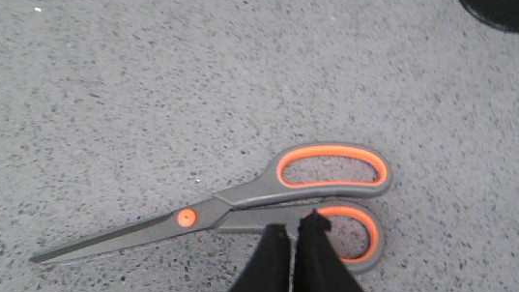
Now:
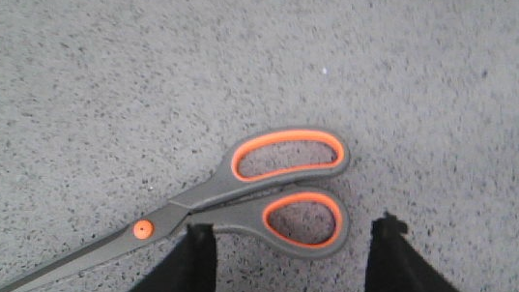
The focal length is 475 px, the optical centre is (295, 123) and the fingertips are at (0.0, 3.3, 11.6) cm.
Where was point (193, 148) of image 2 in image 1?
[241, 149]
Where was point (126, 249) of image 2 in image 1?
[167, 235]
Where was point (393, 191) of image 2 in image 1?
[430, 220]
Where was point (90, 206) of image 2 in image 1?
[139, 189]
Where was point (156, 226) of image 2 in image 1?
[199, 217]
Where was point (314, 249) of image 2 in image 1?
[347, 264]
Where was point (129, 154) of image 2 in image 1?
[182, 145]
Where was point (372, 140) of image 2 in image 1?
[414, 167]
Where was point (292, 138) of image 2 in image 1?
[337, 153]
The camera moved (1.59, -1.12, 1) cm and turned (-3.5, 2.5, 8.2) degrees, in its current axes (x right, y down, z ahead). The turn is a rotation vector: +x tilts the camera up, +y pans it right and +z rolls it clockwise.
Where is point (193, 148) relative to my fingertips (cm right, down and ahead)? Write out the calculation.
Same point in image 1: (241, 149)
Lens distortion: small
Without the rotation = (241, 149) rotated by (3.5, -2.5, -8.2) degrees = (222, 129)
Parallax in x = 222 - 193 = 29 px
Pixels from centre = 222 - 295 = -73 px
Depth = (focal length * move right - pixels from centre * move ahead) / parallax = (475 * 1.59 - (-73) * 1) / 29 = (755.25 - (-73)) / 29 = 828.25 / 29 = 28.6 cm
Right of the camera = (x - centre x) * depth / focal length = (193 - 295) * 28.6 / 475 = -6.1 cm
Down from the camera = (y - centre y) * depth / focal length = (148 - 123) * 28.6 / 475 = 1.5 cm
From the fingertips = (right, down, depth) - fingertips = (-6.1, 1.5, 28.6) - (0.0, 3.3, 11.6) = (-6.1, -1.8, 17.0) cm
Between the fingers? no
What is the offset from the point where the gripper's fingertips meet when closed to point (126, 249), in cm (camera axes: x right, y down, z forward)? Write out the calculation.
Same point in image 1: (167, 235)
Lens distortion: small
Without the rotation = (167, 235) rotated by (3.5, -2.5, -8.2) degrees = (162, 224)
Parallax in x = 162 - 126 = 36 px
Pixels from centre = 162 - 295 = -133 px
Depth = (focal length * move right - pixels from centre * move ahead) / parallax = (475 * 1.59 - (-133) * 1) / 36 = (755.25 - (-133)) / 36 = 888.25 / 36 = 24.7 cm
Right of the camera = (x - centre x) * depth / focal length = (126 - 295) * 24.7 / 475 = -8.8 cm
Down from the camera = (y - centre y) * depth / focal length = (249 - 123) * 24.7 / 475 = 6.6 cm
From the fingertips = (right, down, depth) - fingertips = (-8.8, 6.6, 24.7) - (0.0, 3.3, 11.6) = (-8.8, 3.3, 13.1) cm
Between the fingers? no
